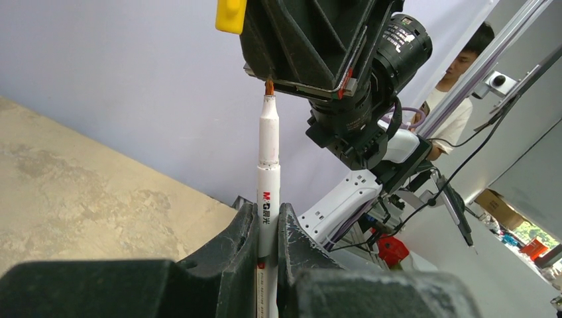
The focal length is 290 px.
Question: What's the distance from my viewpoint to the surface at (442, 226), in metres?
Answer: 2.901

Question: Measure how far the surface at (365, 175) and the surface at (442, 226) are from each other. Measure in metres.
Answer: 2.858

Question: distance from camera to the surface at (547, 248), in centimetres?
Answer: 233.8

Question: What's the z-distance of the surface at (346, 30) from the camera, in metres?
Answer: 0.166

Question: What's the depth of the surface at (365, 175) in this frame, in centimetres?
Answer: 52.9

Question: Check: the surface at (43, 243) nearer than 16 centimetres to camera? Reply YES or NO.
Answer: NO

